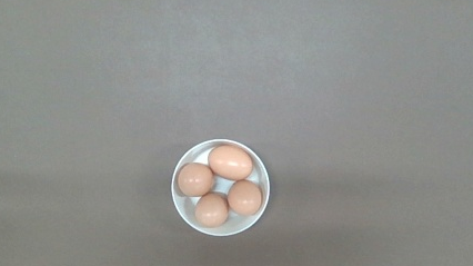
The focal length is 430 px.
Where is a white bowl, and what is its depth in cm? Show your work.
Position in the image: (235, 224)
Opposite edges: (171, 187), (269, 187)
Apparent size = 269 − 171 = 98 px
Real size ≈ 12.2 cm
Distance = focal length × real size ÷ apparent size = 430 × 12.2 ÷ 98 = 53.5 cm
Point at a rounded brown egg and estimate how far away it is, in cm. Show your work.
Position in the image: (245, 194)
Opposite edges: (244, 180), (244, 215)
Apparent size = 215 − 180 = 35 px
Real size ≈ 4.3 cm
Distance = focal length × real size ÷ apparent size = 430 × 4.3 ÷ 35 = 52.8 cm
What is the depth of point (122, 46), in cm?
54.8
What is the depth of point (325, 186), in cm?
56.9
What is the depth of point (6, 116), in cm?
56.3
